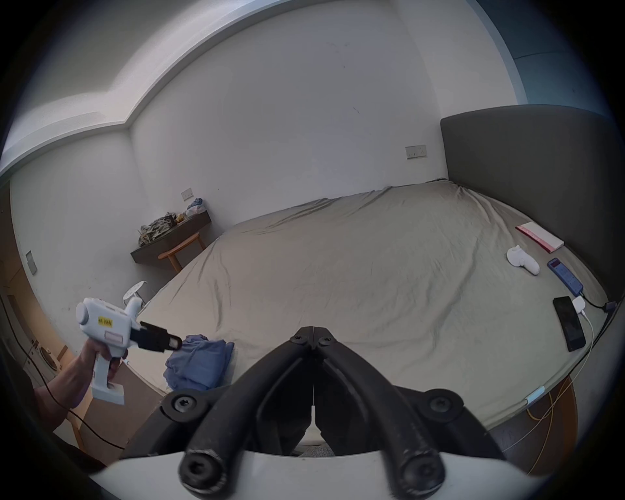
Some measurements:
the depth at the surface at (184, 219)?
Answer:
1.702 meters
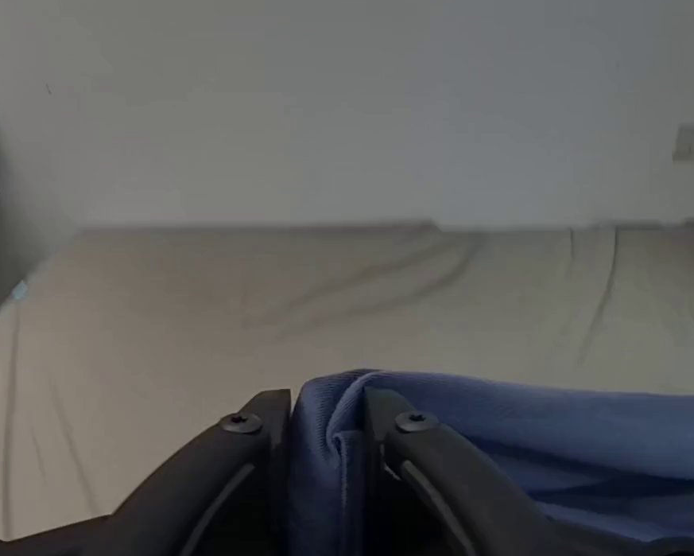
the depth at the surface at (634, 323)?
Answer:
0.802 meters
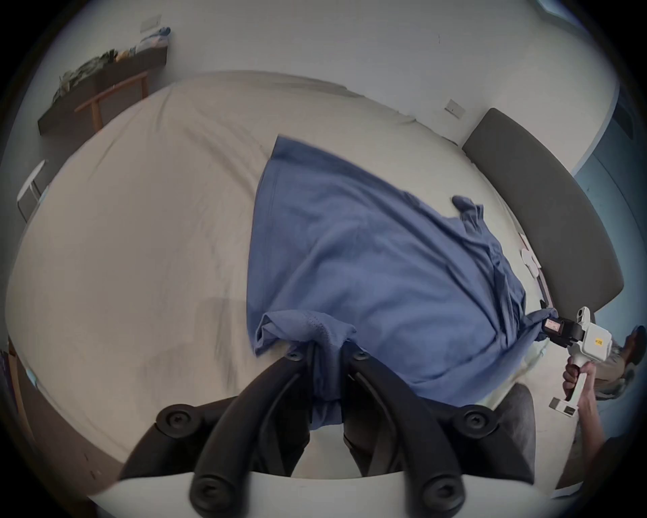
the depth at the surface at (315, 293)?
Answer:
0.174 meters
